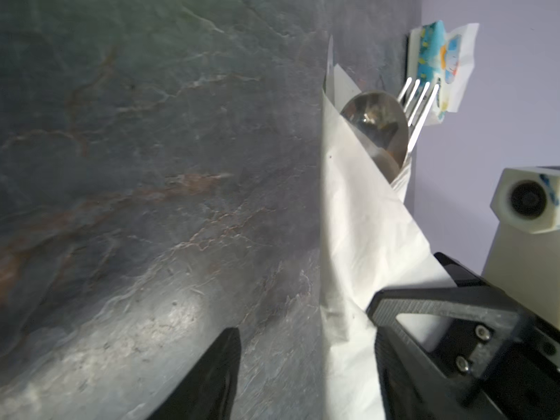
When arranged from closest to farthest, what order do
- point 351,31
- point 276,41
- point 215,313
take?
point 215,313, point 276,41, point 351,31

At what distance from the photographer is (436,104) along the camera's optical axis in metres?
0.377

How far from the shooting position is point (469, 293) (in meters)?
0.125

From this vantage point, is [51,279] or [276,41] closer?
[51,279]

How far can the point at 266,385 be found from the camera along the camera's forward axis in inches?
7.51

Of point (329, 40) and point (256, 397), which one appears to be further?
point (329, 40)

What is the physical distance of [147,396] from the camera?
12.7 centimetres

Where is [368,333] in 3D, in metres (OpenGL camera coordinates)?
(0.049, -0.063, -0.125)

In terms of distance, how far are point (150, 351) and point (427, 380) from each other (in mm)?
125

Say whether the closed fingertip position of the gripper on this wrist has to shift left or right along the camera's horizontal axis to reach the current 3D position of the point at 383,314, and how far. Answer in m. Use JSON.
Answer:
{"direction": "right", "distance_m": 0.048}

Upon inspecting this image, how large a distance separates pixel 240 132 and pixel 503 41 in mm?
622

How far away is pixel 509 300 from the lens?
12.0 cm

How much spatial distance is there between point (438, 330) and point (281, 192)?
13.6cm

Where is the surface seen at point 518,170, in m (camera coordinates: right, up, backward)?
(0.141, 0.022, -0.125)

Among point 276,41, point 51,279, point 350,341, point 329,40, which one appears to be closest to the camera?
point 51,279

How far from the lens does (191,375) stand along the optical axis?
0.235ft

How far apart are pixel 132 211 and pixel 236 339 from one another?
73mm

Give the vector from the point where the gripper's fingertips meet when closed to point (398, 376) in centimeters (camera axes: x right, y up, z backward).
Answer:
(2.8, 0.1, 2.3)

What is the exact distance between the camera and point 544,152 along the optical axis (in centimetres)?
41.7

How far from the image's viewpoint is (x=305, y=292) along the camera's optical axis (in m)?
0.222

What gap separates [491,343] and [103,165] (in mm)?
208

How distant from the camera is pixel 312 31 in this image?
0.205 m

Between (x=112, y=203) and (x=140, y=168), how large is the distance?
1.9 cm

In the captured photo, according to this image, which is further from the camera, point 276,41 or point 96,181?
point 276,41

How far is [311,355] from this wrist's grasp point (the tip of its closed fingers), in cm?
16.9

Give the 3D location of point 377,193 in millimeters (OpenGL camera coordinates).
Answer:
(46, 7, -107)

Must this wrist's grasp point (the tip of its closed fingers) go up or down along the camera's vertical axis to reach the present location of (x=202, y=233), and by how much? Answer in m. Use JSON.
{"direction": "up", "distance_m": 0.037}
